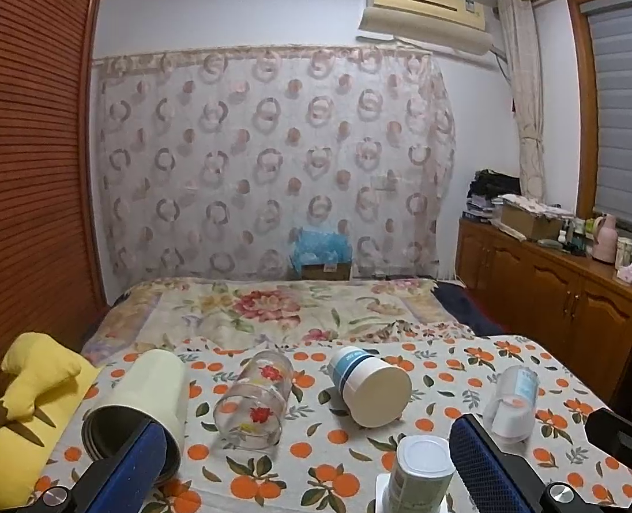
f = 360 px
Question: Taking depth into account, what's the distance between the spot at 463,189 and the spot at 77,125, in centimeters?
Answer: 227.4

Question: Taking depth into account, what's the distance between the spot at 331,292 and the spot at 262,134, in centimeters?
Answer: 116.2

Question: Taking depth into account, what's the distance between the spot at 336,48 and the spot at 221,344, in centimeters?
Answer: 193.2

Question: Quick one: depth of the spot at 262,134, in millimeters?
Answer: 2089

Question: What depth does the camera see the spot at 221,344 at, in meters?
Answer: 1.010

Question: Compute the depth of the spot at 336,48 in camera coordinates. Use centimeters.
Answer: 199.9

